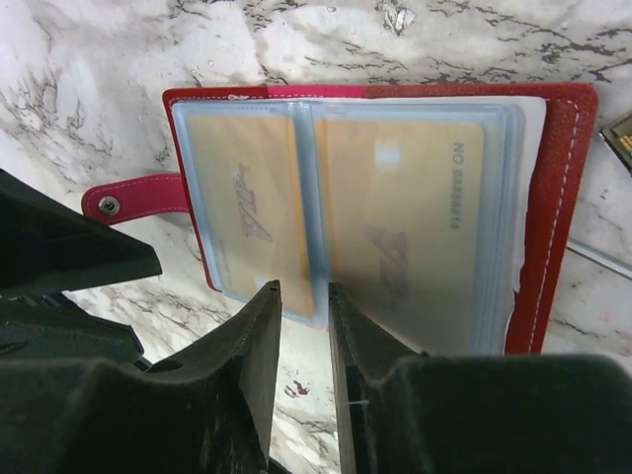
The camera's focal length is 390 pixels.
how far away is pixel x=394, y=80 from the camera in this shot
About 0.12 m.
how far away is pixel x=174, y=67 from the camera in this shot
About 0.17 m.
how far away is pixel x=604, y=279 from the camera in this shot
About 0.11 m.
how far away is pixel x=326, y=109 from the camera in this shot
About 0.12 m.
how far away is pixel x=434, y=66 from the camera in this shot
About 0.11 m.
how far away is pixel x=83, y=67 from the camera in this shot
About 0.21 m.
